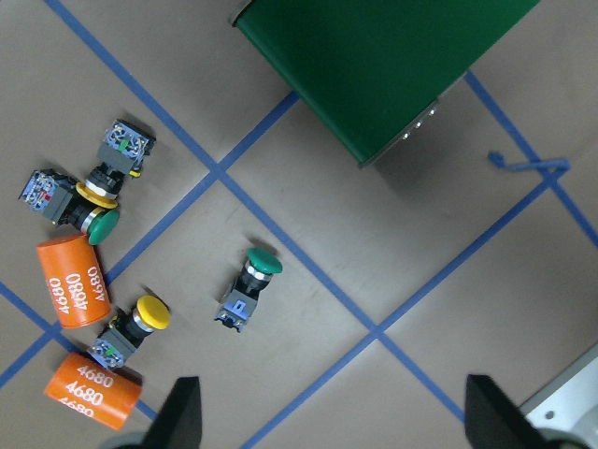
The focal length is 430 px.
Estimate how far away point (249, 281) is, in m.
0.409
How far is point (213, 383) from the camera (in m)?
0.468
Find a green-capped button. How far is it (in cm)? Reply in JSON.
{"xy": [264, 261], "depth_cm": 40.4}
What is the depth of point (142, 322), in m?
0.412
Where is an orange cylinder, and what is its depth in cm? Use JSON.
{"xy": [67, 257], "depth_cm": 38.6}
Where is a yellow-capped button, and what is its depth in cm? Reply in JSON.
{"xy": [152, 311], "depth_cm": 41.9}
